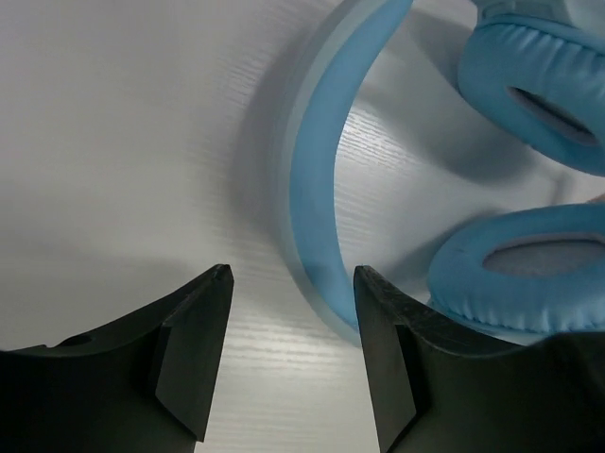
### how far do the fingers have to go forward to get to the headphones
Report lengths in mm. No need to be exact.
68

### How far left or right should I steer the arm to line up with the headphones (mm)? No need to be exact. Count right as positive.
+101

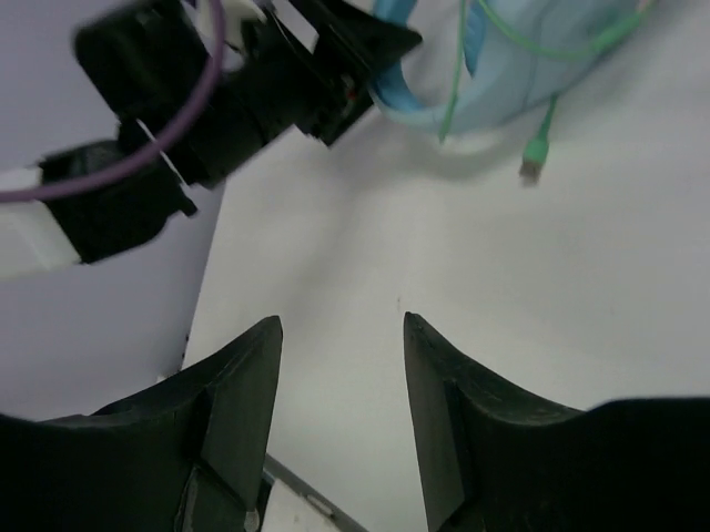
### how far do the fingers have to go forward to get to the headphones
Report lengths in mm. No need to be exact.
180

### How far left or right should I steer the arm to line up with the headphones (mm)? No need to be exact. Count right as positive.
+105

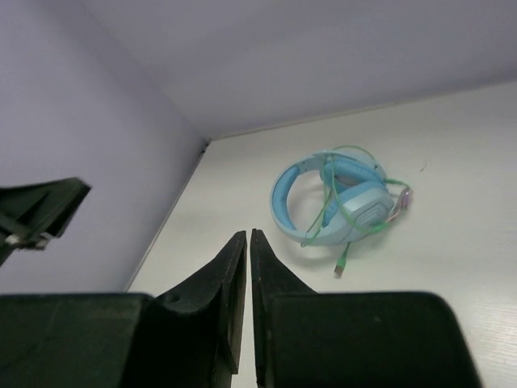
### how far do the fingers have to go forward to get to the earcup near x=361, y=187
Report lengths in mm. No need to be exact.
246

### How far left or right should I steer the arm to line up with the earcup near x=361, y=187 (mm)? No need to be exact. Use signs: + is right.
+164

